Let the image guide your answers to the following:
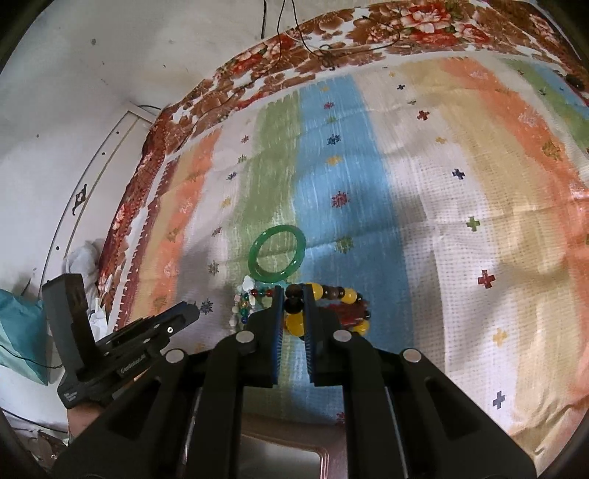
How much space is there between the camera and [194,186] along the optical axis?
0.445m

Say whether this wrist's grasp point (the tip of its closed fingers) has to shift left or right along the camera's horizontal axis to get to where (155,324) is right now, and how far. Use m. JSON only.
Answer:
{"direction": "left", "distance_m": 0.131}

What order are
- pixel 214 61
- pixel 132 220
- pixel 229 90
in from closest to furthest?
pixel 132 220 < pixel 229 90 < pixel 214 61

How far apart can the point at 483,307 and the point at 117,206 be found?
1.149 metres

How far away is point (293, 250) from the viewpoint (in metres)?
0.259

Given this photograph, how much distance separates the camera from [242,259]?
0.291 metres

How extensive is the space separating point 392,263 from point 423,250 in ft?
0.107

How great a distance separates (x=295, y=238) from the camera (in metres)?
0.264

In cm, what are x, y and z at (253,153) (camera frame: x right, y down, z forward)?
(-7.5, -15.8, 39.3)

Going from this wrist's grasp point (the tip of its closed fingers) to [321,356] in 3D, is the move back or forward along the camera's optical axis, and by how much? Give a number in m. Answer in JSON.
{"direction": "back", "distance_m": 0.059}

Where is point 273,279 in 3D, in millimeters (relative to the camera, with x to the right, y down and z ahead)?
(-23, 46, 251)

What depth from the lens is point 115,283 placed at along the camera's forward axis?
47.1cm

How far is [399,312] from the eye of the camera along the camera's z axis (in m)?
0.177

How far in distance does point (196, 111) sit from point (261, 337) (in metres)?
0.875

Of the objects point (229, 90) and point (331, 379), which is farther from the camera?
point (229, 90)

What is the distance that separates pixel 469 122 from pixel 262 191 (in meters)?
0.320

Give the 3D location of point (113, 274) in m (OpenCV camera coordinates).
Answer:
(-0.529, 0.104, 0.500)

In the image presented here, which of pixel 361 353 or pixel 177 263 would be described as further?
pixel 177 263

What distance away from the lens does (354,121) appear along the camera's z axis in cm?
30.8

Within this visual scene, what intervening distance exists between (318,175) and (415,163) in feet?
0.407

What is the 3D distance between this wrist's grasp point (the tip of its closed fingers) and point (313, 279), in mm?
106

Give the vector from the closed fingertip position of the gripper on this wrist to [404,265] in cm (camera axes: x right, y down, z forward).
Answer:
(10.0, -1.2, 6.2)

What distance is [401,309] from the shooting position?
0.177 meters

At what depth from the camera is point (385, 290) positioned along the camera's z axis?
7.58 inches

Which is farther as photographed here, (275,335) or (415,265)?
(415,265)

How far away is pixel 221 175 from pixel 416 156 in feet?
1.128

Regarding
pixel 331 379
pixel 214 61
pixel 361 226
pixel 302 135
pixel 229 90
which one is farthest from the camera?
pixel 214 61
